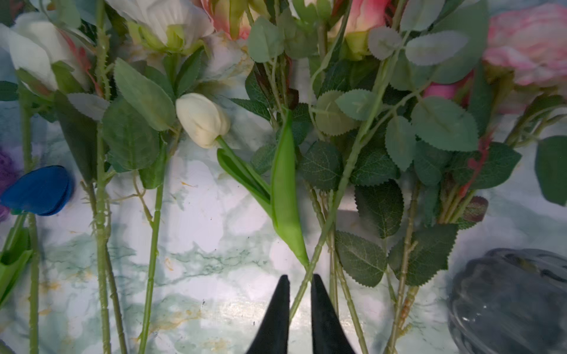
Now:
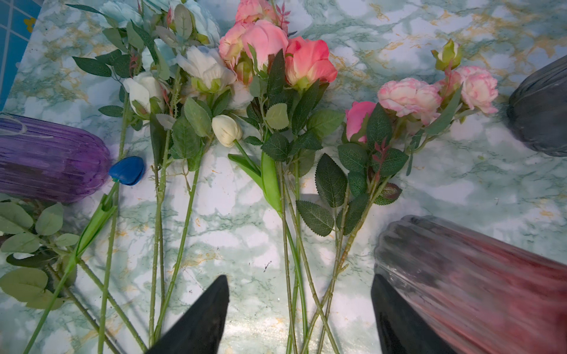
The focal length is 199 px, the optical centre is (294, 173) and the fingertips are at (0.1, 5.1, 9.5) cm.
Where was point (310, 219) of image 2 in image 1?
[350, 262]
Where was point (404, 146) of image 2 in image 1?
[505, 133]
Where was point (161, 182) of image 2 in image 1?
[99, 210]
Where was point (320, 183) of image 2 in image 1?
[364, 200]
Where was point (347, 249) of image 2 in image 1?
[408, 303]
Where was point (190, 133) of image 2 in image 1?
[140, 125]
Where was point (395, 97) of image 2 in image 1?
[522, 44]
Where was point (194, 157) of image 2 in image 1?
[152, 165]
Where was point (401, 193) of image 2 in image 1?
[487, 208]
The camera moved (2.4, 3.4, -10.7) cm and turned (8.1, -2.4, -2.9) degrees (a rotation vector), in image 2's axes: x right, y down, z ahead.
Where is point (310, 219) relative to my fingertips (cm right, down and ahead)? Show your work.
In image 1: (350, 262)
Lens distortion: small
Corrected for the turn = (350, 262) rotated by (-8.1, 2.4, 2.9) degrees = (358, 303)
Disparity in y = 303 − 219 = 84 px
Pixels from centre = 303 − 173 = 130 px
Depth = (focal length × move down − pixels from centre × move ahead) / disparity = (199 × 3.4 − 130 × (-10.7)) / 84 = (676.6 − (-1391)) / 84 = 2067.6 / 84 = 24.6 cm
Right of the camera ≈ 2.0 cm
Down from the camera ≈ 5.4 cm
From the fingertips = (right, down, depth) − fingertips = (2.0, 5.4, 24.6) − (0.1, 5.1, 9.5) = (1.9, 0.3, 15.1) cm
Would closing now pinch that exact spot? no
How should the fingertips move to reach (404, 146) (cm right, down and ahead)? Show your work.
In image 1: (505, 133)
Lens distortion: small
Corrected for the turn = (505, 133) rotated by (-8.1, 2.4, 2.9) degrees = (521, 172)
Disparity in x = 521 − 404 = 117 px
Pixels from centre = 521 − 294 = 227 px
Depth = (focal length × move right − pixels from centre × move ahead) / disparity = (199 × 2.4 − 227 × (-10.7)) / 117 = (477.6 − (-2428.9)) / 117 = 2906.5 / 117 = 24.8 cm
Right of the camera ≈ 13.7 cm
Down from the camera ≈ -3.2 cm
From the fingertips = (right, down, depth) − fingertips = (13.7, -3.2, 24.8) − (0.1, 5.1, 9.5) = (13.6, -8.3, 15.3) cm
Would closing now pinch that exact spot? no
